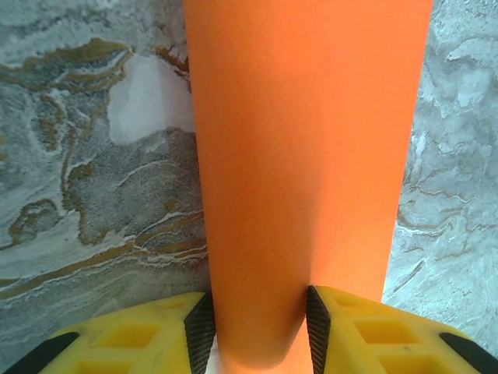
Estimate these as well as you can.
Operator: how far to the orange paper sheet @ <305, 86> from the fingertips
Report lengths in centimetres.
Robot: about 6.4 centimetres
